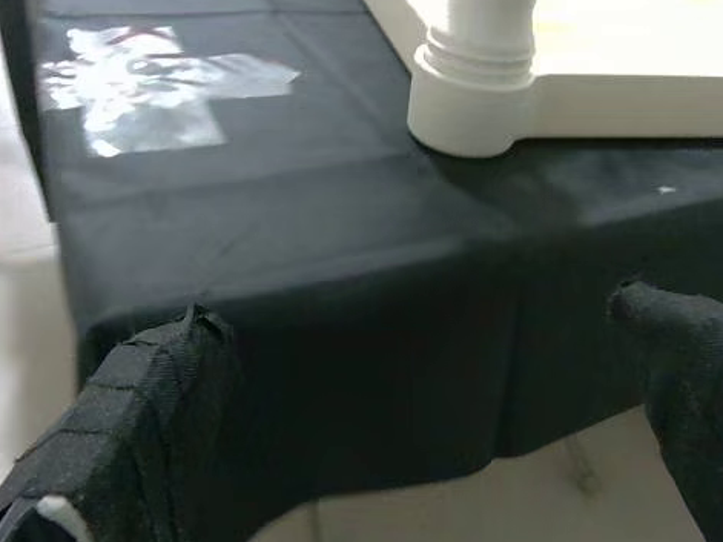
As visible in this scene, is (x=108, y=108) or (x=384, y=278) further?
(x=108, y=108)

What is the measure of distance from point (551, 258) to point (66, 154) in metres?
0.189

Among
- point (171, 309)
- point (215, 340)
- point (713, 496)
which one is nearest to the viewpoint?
point (713, 496)

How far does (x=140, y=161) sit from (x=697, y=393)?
0.714 feet

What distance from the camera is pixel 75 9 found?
356 millimetres

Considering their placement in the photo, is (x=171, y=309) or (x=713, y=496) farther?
(x=171, y=309)

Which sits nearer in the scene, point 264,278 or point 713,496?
point 713,496

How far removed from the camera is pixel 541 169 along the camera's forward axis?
0.264 meters

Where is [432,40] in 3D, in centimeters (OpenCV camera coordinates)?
(2.9, -9.5, 25.3)

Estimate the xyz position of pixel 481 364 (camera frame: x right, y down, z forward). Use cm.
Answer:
(4.5, 3.6, 23.7)

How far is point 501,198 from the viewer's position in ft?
0.801

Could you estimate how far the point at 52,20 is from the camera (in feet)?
1.120

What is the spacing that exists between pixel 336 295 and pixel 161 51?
19.8cm

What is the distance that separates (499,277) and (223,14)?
0.254 metres

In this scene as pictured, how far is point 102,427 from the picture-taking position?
69 millimetres

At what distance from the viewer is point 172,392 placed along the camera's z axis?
0.081 m

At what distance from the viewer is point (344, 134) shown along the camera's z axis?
27.6 cm

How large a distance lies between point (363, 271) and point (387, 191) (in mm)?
49

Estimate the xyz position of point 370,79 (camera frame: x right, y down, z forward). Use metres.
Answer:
(0.004, -0.101, 0.325)

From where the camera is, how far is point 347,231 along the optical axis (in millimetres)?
223

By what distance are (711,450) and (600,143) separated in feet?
0.773

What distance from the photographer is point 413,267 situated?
21.2cm

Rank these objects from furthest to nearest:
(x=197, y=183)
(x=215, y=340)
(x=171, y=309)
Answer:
(x=197, y=183) > (x=171, y=309) > (x=215, y=340)
